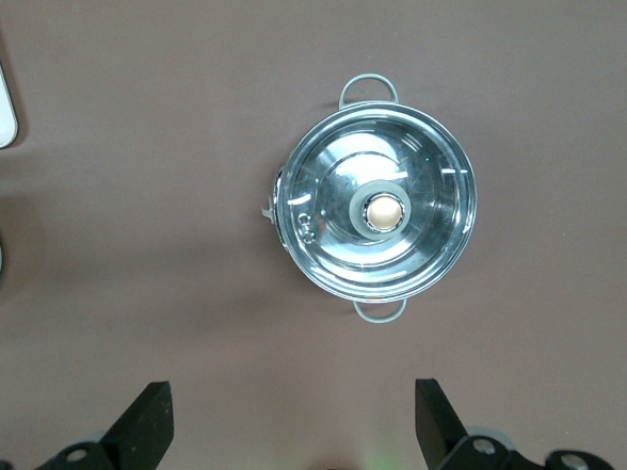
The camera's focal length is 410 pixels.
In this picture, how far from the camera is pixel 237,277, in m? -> 0.643 meters from the camera.
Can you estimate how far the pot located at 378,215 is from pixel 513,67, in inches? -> The distance is about 13.6 inches.
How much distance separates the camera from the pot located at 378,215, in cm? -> Its depth is about 44.3 centimeters.
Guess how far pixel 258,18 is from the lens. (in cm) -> It's roughly 58.1 centimeters from the lens.
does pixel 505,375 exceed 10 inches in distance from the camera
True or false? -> True
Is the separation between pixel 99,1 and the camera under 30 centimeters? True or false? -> False
